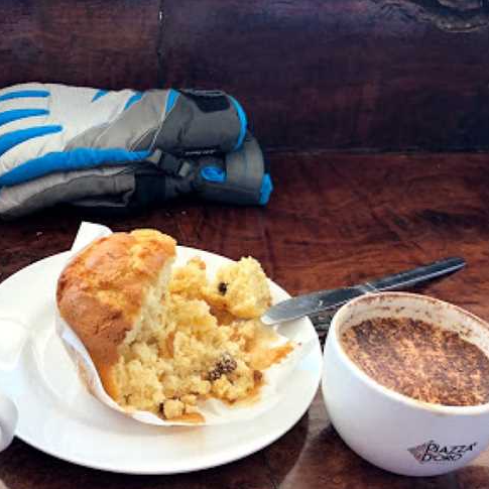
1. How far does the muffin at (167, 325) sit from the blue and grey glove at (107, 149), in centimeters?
19.9
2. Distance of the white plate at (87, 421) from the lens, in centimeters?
61.1
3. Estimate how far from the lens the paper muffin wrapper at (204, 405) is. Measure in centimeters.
63.2
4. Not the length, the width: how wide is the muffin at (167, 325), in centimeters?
9.1
